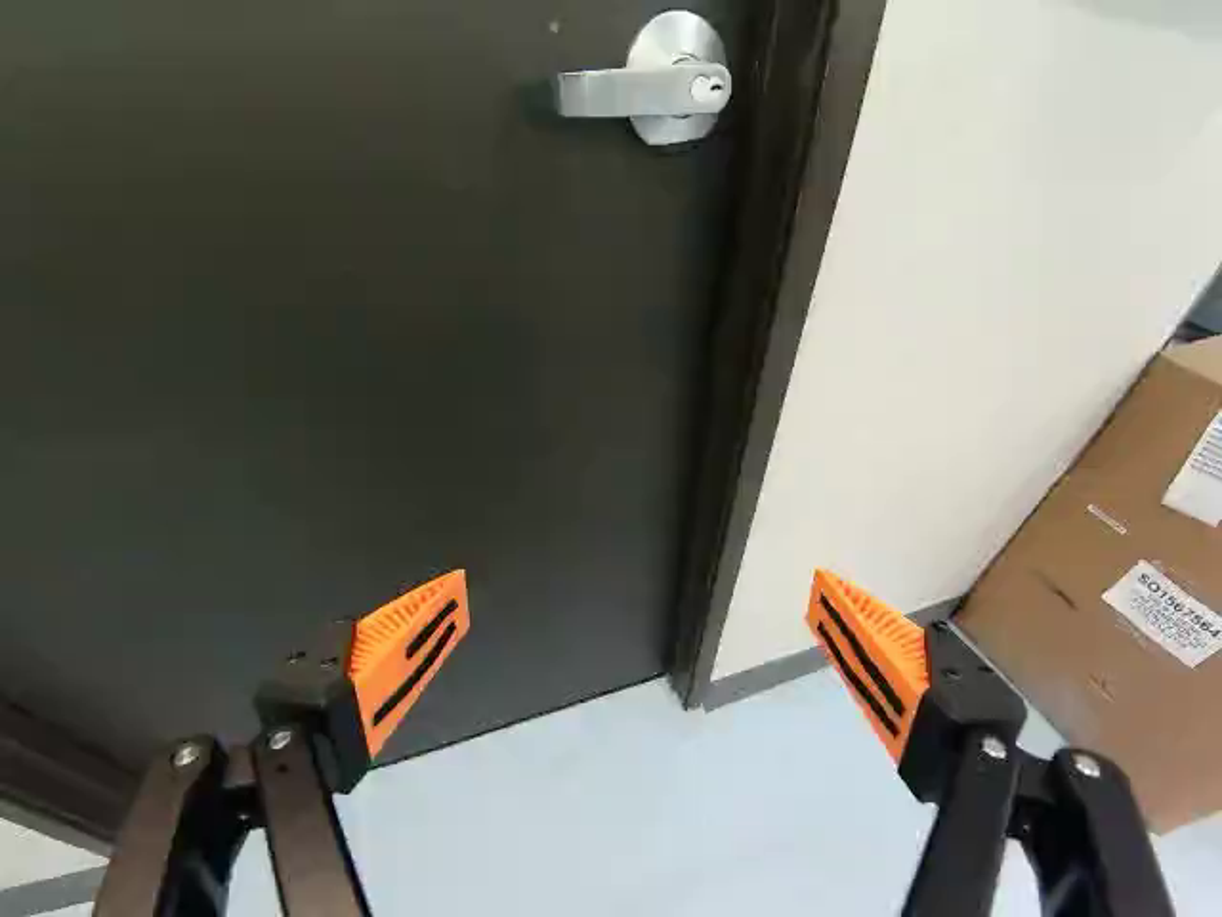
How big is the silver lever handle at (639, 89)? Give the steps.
Physical span ≈ 11.7 cm
Edge pixels: (554, 92), (730, 87)
Span in pixels = √((730 − 554)² + (92 − 87)²) = 176 px
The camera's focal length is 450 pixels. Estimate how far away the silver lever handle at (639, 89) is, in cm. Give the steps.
Distance from the camera = focal length × physical span ÷ span in pixels = 450 × 11.7 ÷ 176 = 29.9 cm
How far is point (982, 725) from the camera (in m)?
0.11
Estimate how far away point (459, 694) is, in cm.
73.5
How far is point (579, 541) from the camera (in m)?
0.60
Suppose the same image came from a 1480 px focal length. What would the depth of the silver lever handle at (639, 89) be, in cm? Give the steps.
Distance from the camera = focal length × physical span ÷ span in pixels = 1480 × 11.7 ÷ 176 = 98.4 cm
